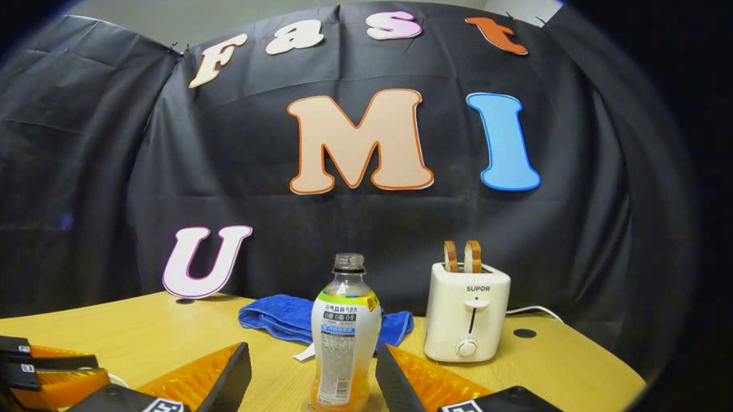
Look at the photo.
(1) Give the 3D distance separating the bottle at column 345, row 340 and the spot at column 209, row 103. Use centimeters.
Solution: 104.7 cm
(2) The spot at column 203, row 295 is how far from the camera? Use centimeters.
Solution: 60.2 cm
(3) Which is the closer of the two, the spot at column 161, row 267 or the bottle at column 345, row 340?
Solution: the bottle at column 345, row 340
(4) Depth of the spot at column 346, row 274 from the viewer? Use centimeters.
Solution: 20.5 cm
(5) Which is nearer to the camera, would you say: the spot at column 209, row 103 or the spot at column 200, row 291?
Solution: the spot at column 200, row 291
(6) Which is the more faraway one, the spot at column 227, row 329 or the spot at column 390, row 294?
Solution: the spot at column 390, row 294
